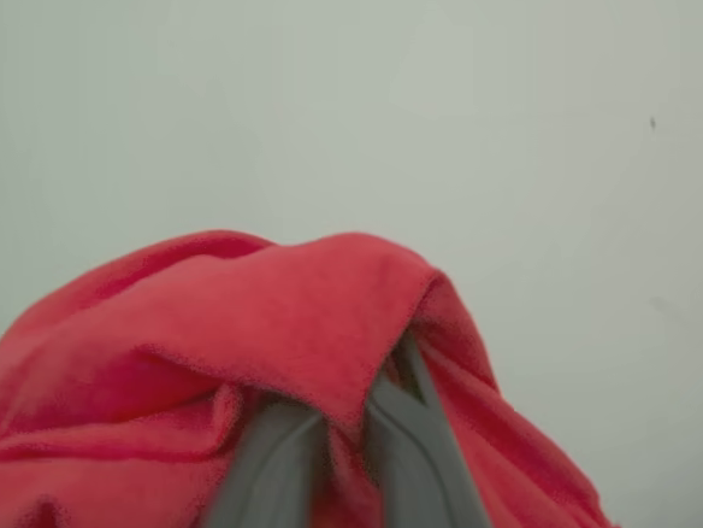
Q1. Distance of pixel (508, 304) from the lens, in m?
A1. Its depth is about 0.541 metres.

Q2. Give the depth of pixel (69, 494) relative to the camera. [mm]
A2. Estimated at 66 millimetres.

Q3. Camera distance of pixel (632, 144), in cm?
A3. I'd estimate 47.4 centimetres.

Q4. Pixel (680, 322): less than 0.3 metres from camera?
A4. No

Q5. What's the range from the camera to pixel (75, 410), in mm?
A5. 77 millimetres or so.

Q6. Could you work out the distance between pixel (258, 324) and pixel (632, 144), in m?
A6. Close to 0.474 metres.

